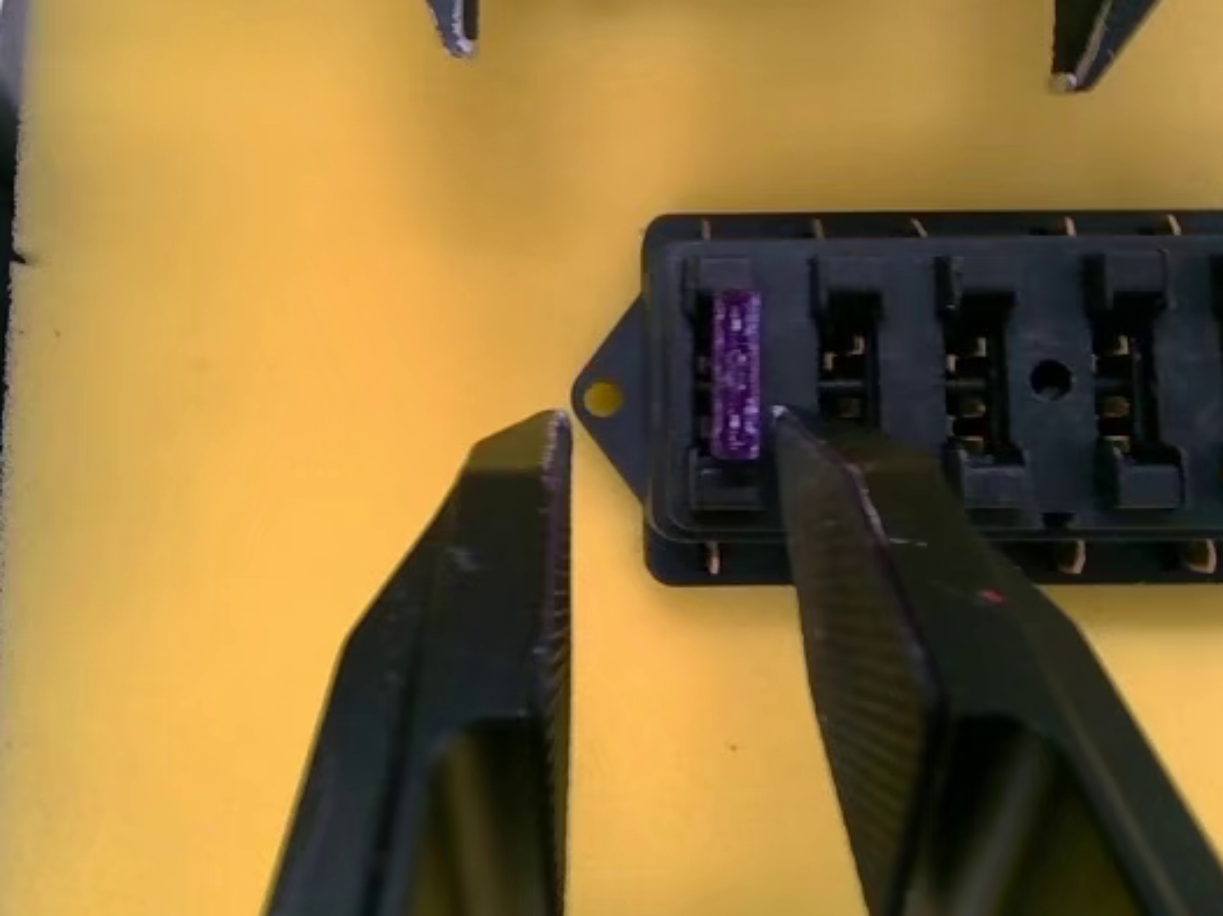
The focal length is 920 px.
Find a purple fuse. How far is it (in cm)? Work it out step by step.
Location: (734, 376)
Opposite edges: (734, 290), (734, 460)
Size in pixels = 460 - 290 = 170 px
Actual size ≈ 2.1 cm
Distance = focal length × actual size / size in pixels = 920 × 2.1 / 170 = 11.4 cm
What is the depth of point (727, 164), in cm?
14.2
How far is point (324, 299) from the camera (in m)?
0.14
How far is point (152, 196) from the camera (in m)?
0.15
